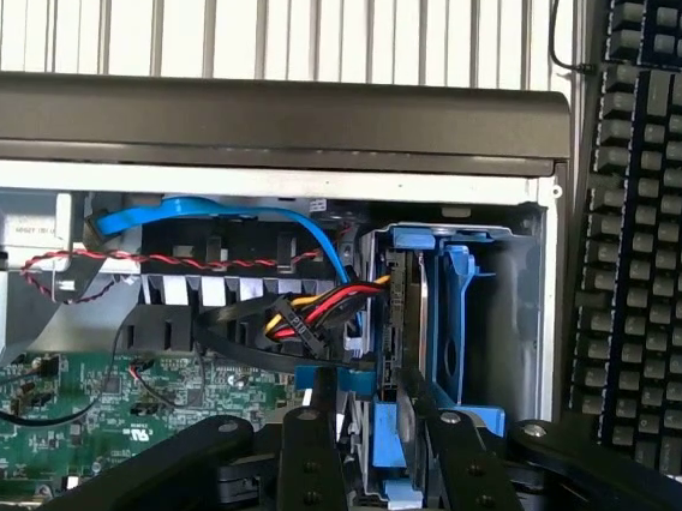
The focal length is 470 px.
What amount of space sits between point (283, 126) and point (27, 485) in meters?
0.329

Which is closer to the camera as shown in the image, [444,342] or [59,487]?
[444,342]

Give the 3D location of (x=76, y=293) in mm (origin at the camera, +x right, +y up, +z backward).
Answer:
(-114, -16, -200)

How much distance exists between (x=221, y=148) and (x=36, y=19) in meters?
0.288

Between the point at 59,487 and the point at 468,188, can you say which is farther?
the point at 59,487

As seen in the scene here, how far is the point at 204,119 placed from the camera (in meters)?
0.182

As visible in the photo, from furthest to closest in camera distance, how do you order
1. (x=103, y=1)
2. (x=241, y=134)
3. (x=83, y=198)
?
1. (x=103, y=1)
2. (x=83, y=198)
3. (x=241, y=134)

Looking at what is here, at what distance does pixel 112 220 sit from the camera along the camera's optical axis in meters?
0.202

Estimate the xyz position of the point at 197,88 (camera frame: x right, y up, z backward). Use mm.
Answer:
(-57, 66, -184)

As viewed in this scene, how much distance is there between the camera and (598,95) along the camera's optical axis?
1.135 feet

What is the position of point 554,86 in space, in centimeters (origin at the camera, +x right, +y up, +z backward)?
(16.6, 13.1, -36.7)

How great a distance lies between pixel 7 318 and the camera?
0.250 metres

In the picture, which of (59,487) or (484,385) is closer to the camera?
(484,385)

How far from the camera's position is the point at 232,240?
9.84 inches

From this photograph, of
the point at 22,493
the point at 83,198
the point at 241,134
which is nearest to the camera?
the point at 241,134

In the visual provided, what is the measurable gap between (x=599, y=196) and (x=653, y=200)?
3.9cm

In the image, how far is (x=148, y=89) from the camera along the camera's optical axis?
18.3cm

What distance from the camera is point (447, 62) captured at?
367mm

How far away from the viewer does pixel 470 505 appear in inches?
2.84

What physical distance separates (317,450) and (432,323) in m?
0.160

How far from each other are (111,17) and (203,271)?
0.243m

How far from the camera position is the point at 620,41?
33.0 cm

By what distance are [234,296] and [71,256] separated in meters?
0.090
